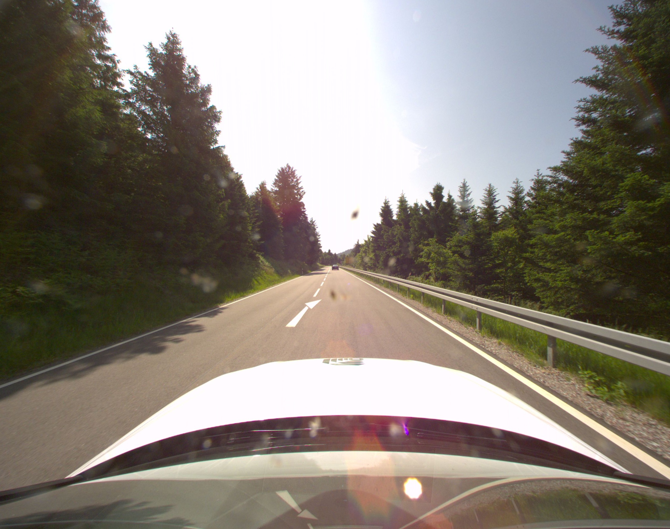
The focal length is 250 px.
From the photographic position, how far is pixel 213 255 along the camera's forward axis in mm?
16339

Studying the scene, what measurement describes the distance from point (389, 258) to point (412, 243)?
559 cm

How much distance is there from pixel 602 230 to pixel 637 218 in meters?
2.28

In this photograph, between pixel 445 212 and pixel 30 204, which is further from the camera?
pixel 445 212

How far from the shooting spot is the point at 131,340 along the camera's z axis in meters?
5.71

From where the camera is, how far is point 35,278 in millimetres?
7263

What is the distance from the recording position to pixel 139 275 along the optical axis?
11.1 meters

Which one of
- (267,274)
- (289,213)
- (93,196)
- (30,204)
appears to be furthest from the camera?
(289,213)

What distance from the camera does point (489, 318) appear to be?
5.78m

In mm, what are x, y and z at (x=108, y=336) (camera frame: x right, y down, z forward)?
(-5560, 1746, 6040)

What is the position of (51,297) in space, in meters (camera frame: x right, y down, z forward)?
(-8.13, 0.97, 7.06)

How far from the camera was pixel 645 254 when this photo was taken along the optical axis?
282 inches

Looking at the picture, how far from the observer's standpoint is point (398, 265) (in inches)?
1422

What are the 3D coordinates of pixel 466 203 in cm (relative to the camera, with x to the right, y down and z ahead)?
(1355, -624, 2674)

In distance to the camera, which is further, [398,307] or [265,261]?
[265,261]

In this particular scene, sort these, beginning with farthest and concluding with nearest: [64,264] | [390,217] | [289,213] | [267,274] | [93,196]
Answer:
[289,213] → [390,217] → [267,274] → [93,196] → [64,264]

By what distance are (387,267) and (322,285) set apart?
67.7ft

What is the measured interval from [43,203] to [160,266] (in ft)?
15.4

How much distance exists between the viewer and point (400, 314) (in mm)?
7527

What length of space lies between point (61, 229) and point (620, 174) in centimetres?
1885

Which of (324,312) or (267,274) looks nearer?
(324,312)

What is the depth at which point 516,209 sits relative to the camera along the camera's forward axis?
84.1 ft

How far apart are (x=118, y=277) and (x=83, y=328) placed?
4176mm
